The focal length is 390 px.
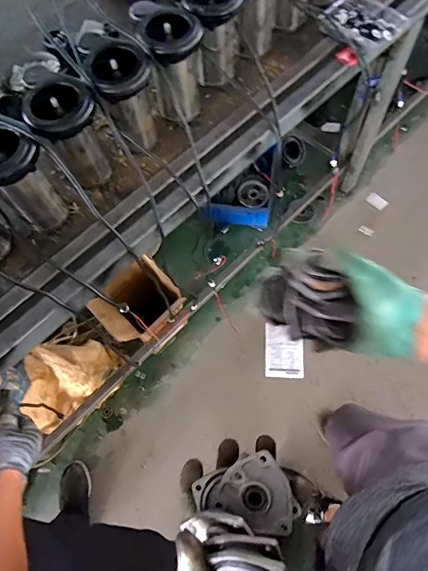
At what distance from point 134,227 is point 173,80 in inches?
11.94

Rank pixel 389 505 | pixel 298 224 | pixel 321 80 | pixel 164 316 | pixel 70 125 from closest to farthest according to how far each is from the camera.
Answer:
pixel 389 505 → pixel 70 125 → pixel 321 80 → pixel 164 316 → pixel 298 224

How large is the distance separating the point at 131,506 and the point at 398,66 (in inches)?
62.70

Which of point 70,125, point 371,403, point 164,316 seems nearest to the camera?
point 70,125

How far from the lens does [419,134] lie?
5.796ft

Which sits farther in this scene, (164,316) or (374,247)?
(374,247)

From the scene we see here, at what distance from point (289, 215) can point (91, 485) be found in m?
1.200

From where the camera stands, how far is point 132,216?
0.791 metres

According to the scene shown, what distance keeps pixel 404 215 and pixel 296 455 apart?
1.116 metres

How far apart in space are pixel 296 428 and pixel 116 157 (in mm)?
1066

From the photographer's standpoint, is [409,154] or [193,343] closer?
[193,343]

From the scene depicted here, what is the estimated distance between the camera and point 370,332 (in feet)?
1.364

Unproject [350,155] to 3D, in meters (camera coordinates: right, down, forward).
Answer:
(0.517, -0.491, 1.470)

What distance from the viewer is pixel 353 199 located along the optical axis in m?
1.626

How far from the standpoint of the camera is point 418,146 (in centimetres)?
175.9

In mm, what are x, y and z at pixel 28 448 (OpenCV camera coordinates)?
(-259, 226, 542)

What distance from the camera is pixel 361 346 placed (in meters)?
0.427

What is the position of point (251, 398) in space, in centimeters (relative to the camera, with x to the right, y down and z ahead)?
(13.7, 40.8, 141.4)

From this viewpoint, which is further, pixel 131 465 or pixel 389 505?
pixel 131 465

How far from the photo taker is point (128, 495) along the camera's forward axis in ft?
4.180

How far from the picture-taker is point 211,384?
1.421 meters

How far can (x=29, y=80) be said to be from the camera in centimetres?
67.6

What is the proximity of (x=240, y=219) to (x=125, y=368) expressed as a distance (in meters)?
0.720
